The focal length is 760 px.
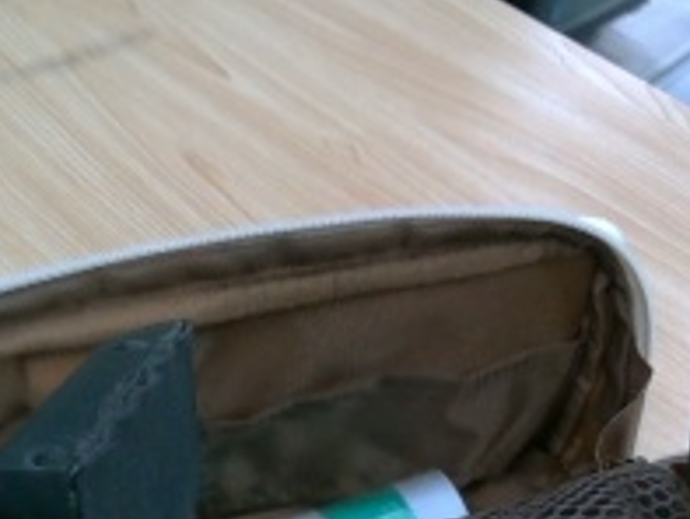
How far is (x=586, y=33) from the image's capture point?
1764 millimetres

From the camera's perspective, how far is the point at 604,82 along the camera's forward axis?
1.402 ft

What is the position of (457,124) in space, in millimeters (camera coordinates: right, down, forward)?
(56, -66, 379)

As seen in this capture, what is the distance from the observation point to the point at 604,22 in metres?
1.776

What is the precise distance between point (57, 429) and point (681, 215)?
1.110 ft

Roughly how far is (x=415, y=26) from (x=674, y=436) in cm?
27.5

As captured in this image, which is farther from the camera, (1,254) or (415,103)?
(415,103)

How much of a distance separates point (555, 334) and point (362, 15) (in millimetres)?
291

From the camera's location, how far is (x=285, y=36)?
41.5 cm

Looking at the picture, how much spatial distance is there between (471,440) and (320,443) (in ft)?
0.161

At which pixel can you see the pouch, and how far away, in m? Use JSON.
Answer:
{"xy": [173, 275], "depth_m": 0.148}

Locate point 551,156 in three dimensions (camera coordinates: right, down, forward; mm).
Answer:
(101, -50, 373)

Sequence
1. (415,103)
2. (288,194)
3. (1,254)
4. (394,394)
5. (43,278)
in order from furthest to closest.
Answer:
1. (415,103)
2. (288,194)
3. (1,254)
4. (394,394)
5. (43,278)

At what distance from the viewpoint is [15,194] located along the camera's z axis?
0.305 m

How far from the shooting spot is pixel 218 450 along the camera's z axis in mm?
177

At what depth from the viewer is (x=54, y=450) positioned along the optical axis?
0.224ft

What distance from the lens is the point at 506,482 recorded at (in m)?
0.231

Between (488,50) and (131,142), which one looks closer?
(131,142)
